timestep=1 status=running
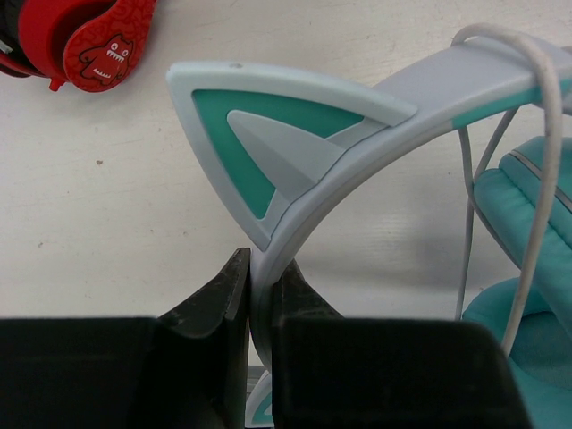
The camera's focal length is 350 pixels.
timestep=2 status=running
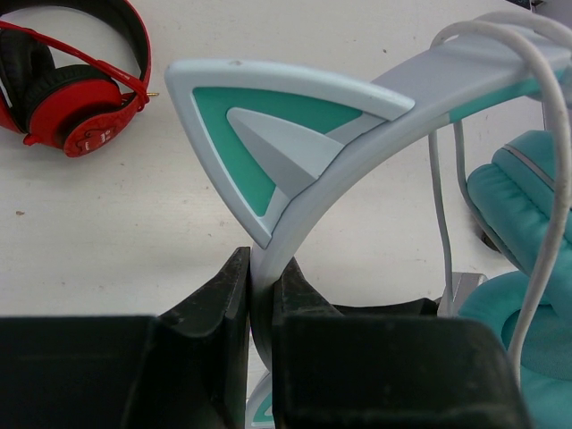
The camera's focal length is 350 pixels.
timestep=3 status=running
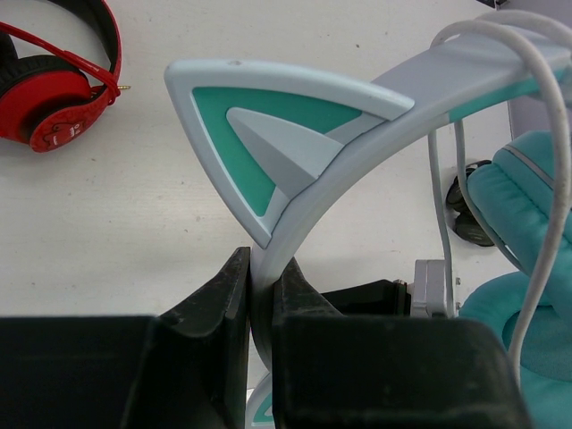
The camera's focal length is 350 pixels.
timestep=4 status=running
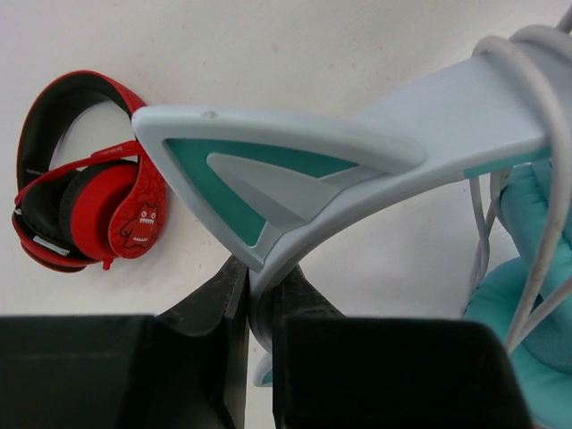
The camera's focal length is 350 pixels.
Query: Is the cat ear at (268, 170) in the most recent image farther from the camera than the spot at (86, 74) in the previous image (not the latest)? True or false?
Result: false
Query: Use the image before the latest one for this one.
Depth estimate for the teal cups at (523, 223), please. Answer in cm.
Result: approximately 10.0 cm
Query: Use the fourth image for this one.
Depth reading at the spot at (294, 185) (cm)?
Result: approximately 7.5 cm
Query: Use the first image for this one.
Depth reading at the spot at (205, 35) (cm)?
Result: approximately 27.6 cm
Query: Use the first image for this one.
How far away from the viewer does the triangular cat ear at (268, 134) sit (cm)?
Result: approximately 8.2 cm
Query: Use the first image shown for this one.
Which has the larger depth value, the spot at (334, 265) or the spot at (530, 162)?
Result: the spot at (334, 265)
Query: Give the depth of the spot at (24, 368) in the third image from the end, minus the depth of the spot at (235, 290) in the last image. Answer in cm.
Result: -6.0 cm
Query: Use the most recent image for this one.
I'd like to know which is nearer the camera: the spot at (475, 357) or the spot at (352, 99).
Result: the spot at (475, 357)
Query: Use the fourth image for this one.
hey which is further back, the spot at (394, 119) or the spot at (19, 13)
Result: the spot at (19, 13)
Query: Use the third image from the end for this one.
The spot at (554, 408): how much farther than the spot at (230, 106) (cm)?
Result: approximately 7.6 cm
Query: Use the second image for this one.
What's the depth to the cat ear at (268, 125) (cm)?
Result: approximately 8.2 cm
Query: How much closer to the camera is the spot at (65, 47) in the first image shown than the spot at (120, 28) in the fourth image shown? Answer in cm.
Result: 12.8 cm
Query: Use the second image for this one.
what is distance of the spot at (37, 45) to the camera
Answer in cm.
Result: approximately 30.1 cm
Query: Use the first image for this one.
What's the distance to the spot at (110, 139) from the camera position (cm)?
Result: approximately 31.6 cm
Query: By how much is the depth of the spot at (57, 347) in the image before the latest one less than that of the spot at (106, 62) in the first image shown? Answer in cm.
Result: 21.1 cm
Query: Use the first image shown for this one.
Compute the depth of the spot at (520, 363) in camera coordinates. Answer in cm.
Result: approximately 15.3 cm
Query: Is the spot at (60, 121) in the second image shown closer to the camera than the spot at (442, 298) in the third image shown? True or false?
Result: false
